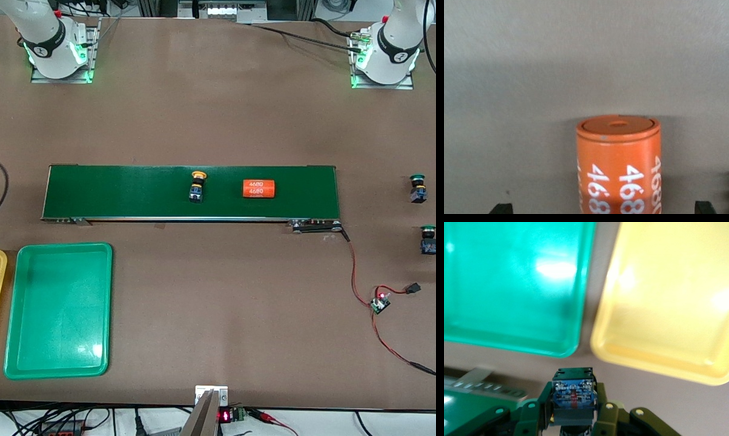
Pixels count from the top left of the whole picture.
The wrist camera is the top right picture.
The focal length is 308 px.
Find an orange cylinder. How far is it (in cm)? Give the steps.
Location: (619, 200)
Edges: (579, 198), (661, 196)
Span in pixels = sqrt((661 - 579)^2 + (198 - 196)^2) = 82 px
Actual span ≈ 4.4 cm
Distance from the camera = focal length * actual span / span in pixels = 308 * 4.4 / 82 = 16.5 cm
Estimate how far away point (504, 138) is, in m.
0.188
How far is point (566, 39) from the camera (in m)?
0.179
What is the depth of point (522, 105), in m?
0.185
